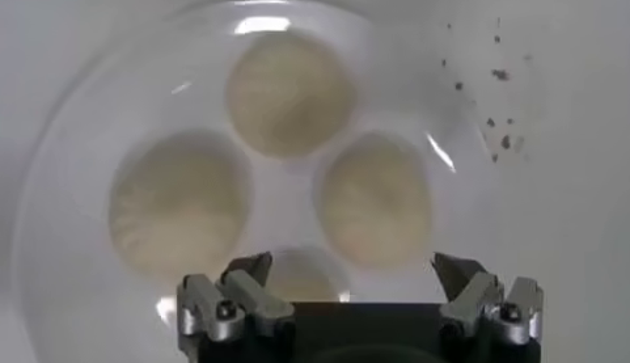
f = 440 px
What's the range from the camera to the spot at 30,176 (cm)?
27.9

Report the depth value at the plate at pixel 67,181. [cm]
27.5

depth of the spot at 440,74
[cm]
33.6

